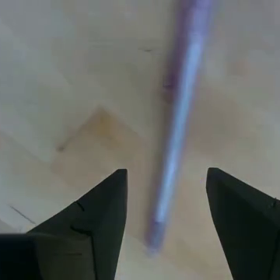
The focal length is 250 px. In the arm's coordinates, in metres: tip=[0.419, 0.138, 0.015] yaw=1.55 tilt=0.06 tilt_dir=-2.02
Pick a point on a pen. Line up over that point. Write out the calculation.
Pen: pixel (183, 78)
Where the gripper would land: (173, 168)
Error right in the picture ≈ 0.003 m
Error up in the picture ≈ 0.042 m
Picture right, in the arm's axes = (cos(yaw), sin(yaw)) = (cos(1.55), sin(1.55)) = (0.021, 1.000)
Picture up, in the arm's axes = (-sin(yaw), cos(yaw)) = (-1.000, 0.021)
Move = error right · picture right + error up · picture up = 0.003 · (0.021, 1.000) + 0.042 · (-1.000, 0.021) = (-0.042, 0.004) m
New position = tip + move = (0.419, 0.138) + (-0.042, 0.004) = (0.377, 0.142) m
Distance to move = √((-0.042)² + 0.004²) = 0.042 m
Lined up already (within 0.02 m)? 0.042 ≥ 0.02, so no
